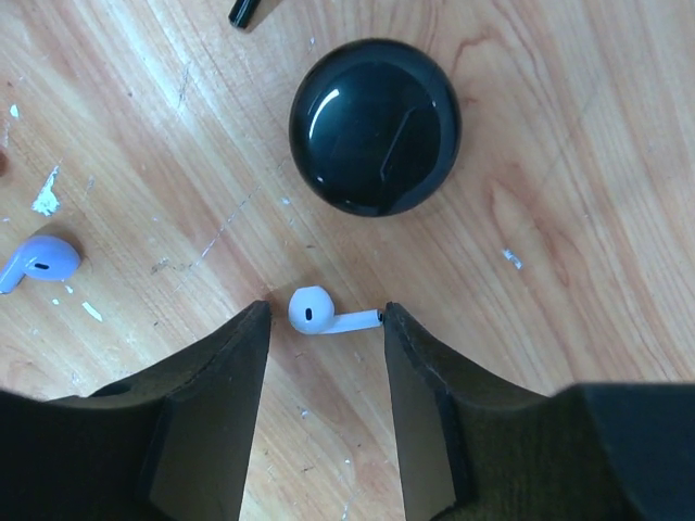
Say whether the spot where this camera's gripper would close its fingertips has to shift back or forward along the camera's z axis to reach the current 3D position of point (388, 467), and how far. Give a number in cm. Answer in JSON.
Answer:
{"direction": "forward", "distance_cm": 2.6}

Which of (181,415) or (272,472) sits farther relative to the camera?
(272,472)

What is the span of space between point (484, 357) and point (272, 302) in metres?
0.08

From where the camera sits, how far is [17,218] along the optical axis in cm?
14.3

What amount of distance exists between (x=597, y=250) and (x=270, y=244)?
0.11 meters

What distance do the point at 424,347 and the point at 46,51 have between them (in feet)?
0.46

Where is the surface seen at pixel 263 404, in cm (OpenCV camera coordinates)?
(-3.2, 5.8, 16.6)

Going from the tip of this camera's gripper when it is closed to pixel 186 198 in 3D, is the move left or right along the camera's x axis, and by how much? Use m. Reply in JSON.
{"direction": "left", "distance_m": 0.046}

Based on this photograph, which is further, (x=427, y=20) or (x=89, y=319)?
(x=89, y=319)

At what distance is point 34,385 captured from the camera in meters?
0.16

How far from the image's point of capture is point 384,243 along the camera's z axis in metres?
0.14

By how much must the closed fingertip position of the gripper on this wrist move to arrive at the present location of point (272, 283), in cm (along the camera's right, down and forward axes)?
(-1.9, -1.0, 0.0)

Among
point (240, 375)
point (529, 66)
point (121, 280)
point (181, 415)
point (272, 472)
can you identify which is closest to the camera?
point (181, 415)

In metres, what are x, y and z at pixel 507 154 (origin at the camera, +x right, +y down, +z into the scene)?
(0.052, -0.033, 0.135)

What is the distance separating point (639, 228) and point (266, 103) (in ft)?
0.43

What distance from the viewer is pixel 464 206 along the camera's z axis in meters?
0.14

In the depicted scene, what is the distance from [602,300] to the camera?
15.1cm

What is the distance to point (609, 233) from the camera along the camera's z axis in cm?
14.3

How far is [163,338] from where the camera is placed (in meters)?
0.16

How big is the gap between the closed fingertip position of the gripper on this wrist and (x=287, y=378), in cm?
3.3

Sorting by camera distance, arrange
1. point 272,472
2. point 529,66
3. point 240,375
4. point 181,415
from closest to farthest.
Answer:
point 181,415
point 240,375
point 529,66
point 272,472

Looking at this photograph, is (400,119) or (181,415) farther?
(400,119)

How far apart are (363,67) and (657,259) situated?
0.399 feet

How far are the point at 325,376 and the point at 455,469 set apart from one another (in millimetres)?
104

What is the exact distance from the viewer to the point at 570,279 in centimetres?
14.9

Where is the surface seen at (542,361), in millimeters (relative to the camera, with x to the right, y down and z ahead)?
(75, 39, 159)

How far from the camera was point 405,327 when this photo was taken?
4.68 inches
